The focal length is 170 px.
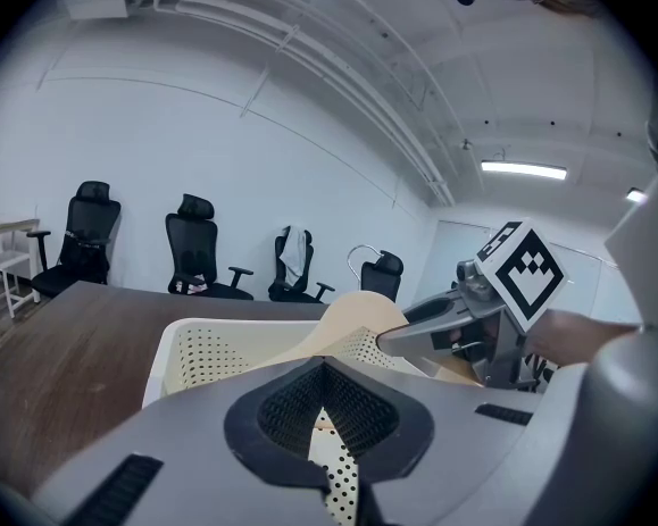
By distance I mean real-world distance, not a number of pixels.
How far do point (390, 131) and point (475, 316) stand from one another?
100.35 inches

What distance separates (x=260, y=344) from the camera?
0.211 meters

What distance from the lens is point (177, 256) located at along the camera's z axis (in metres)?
1.013

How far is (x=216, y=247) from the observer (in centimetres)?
145.5

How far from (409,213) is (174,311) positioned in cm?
345.3

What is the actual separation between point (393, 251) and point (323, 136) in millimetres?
2073

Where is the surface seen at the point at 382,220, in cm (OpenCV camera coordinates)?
(83.6, -66.2, 261.7)

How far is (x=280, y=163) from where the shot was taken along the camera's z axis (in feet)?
5.291

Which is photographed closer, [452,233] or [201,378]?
[201,378]

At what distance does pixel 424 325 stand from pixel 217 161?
187.6 cm

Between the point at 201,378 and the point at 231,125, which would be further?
the point at 231,125

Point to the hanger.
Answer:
[348,317]

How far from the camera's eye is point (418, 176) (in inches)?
119.17

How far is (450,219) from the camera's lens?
3116 millimetres

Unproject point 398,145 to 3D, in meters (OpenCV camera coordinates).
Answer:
(0.960, -1.615, 2.055)

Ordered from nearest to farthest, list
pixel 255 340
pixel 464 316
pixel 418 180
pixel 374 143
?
pixel 464 316, pixel 255 340, pixel 374 143, pixel 418 180

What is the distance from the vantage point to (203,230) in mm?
1279

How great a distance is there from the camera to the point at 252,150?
1.435 m
